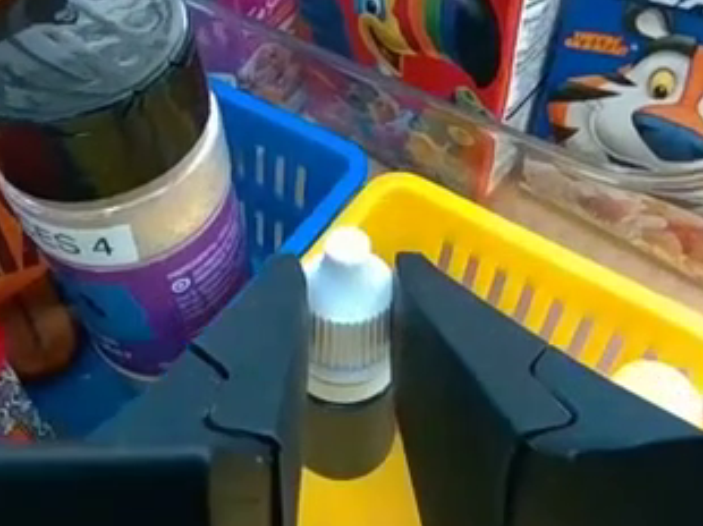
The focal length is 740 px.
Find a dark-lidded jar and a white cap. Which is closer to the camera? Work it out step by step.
Dark-lidded jar: at (80, 80), depth ≈ 12.6 cm
White cap: at (348, 277), depth ≈ 10.0 cm
Compare the depths: 10.0 < 12.6
Closer: white cap
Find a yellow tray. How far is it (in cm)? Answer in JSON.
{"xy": [595, 311], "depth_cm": 15.9}
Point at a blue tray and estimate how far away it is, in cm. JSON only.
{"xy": [298, 164], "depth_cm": 19.5}
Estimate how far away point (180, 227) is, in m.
0.148
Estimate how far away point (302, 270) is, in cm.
10.0
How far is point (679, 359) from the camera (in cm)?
15.2
